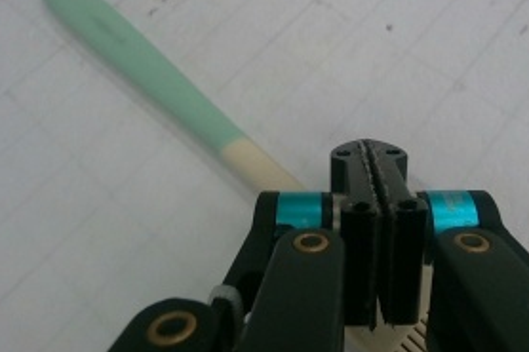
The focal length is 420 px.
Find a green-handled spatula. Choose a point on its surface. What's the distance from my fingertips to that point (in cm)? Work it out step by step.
Where the fingertips would meet: at (354, 185), depth ~ 11.2 cm
Green-handled spatula: at (141, 58), depth ~ 14.3 cm
Forward = object depth - fingertip depth = 14.3 - 11.2 = 3.1 cm
Right of the fingertips ~ -7.1 cm
Down from the fingertips ~ -4.2 cm
Total distance = sqrt(forward**2 + right**2 + down**2) = sqrt(3.1**2 + (-7.1)**2 + (-4.2)**2) = 8.8 cm
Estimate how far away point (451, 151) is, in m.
0.12
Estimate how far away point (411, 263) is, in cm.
7.5
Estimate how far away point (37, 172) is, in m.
0.13
